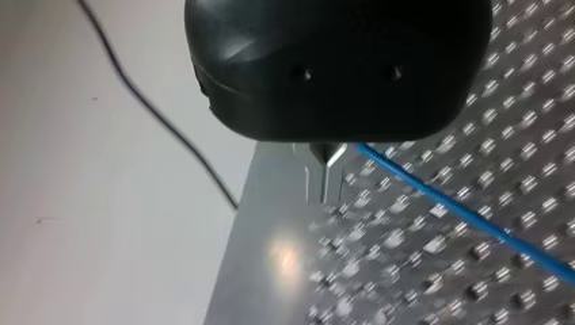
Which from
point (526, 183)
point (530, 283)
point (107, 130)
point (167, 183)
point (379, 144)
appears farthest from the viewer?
point (107, 130)

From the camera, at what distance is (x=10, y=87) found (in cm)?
124.2

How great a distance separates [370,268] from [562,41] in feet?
0.578

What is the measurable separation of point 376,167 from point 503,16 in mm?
128

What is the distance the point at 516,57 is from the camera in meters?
0.245

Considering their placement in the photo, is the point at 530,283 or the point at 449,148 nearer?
the point at 530,283

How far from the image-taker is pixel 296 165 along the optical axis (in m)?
0.251

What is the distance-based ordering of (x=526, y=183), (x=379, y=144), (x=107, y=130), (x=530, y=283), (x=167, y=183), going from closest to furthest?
(x=530, y=283)
(x=526, y=183)
(x=379, y=144)
(x=167, y=183)
(x=107, y=130)

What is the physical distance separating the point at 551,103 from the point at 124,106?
1058 mm

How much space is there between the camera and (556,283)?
0.626ft

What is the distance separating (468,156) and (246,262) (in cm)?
13.7

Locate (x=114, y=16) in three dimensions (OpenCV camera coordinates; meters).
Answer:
(-0.530, -0.473, 1.235)

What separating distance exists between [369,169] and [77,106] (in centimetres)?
111.7

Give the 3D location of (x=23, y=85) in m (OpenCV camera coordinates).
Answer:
(-0.799, -0.266, 1.229)

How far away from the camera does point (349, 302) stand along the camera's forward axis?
210 millimetres

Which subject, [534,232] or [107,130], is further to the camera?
[107,130]

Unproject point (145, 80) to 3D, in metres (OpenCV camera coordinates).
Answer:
(-0.388, -0.251, 1.095)

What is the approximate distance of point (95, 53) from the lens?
47.47 inches

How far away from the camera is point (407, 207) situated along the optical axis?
223 mm

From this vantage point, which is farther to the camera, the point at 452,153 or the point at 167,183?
the point at 167,183

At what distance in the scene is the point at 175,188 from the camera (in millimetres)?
954

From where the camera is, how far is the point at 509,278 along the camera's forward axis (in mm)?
197
